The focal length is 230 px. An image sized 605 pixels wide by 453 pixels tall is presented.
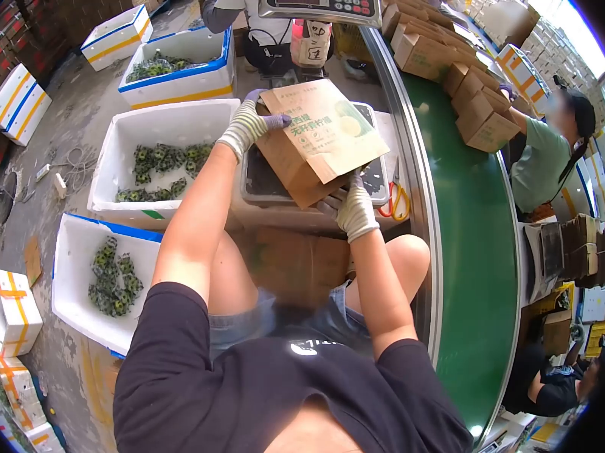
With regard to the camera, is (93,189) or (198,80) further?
(198,80)

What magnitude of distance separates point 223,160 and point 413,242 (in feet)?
1.26

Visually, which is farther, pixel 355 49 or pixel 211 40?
pixel 355 49

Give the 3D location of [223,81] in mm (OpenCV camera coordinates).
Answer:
(-302, -572, 748)

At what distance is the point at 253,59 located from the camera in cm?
71.9

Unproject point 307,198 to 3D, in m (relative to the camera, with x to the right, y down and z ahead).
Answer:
(0.009, -0.053, 0.442)

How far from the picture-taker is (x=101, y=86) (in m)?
0.91

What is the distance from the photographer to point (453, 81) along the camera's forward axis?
0.59 meters

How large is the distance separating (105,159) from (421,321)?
1.08 metres

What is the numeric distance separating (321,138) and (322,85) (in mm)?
154

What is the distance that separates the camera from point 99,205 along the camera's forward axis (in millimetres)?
484

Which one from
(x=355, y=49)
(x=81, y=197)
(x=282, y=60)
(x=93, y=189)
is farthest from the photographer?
(x=355, y=49)

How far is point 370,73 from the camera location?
1.06 m

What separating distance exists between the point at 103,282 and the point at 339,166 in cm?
94.1

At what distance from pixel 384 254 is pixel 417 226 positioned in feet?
0.83

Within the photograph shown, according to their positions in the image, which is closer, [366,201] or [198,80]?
[366,201]

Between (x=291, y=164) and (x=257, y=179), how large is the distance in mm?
111

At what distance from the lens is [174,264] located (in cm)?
25.5

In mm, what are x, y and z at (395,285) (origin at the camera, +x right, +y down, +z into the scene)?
(157, 100, 361)

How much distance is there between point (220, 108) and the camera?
675mm

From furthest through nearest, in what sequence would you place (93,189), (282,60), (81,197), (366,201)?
(81,197) > (282,60) > (93,189) > (366,201)

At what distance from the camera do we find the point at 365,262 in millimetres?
382

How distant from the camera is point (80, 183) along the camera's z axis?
0.77 meters
